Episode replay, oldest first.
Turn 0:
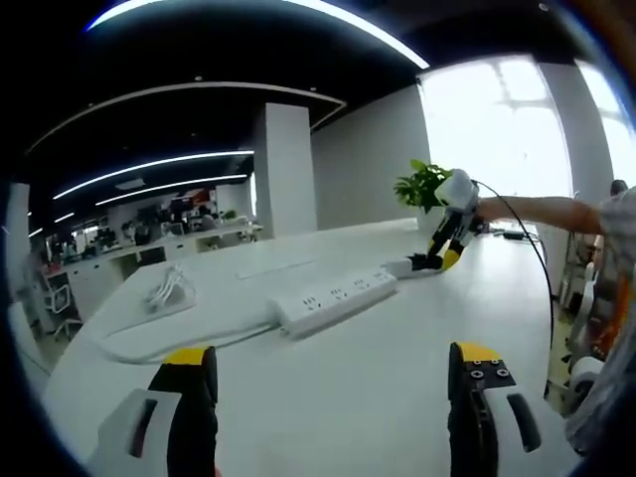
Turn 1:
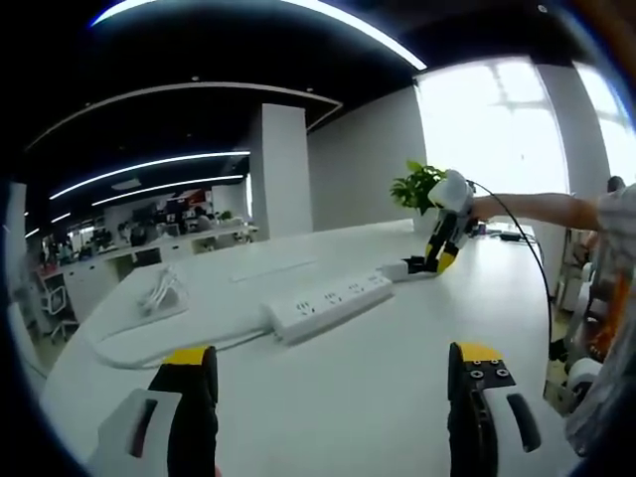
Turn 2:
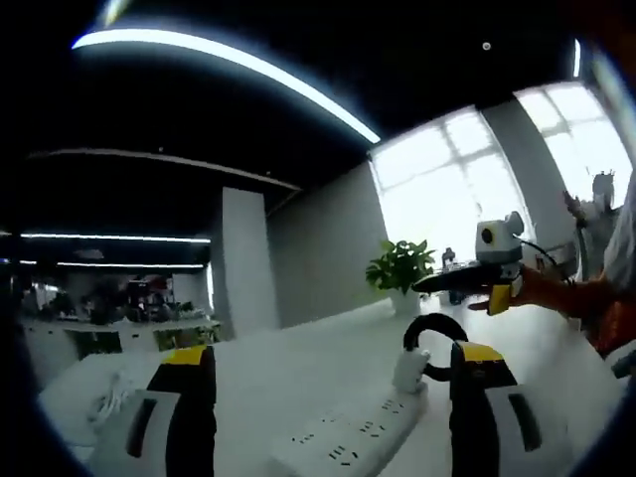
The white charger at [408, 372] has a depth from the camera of 0.20 m.
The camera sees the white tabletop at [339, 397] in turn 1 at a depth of 0.14 m.
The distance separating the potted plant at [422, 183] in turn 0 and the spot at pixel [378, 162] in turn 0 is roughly 2.13 m.
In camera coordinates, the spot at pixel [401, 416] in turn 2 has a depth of 0.16 m.
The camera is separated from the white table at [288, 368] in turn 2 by 0.41 m.
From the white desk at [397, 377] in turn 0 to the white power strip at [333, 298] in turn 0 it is 0.15 m.
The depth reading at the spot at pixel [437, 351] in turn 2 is 0.37 m.
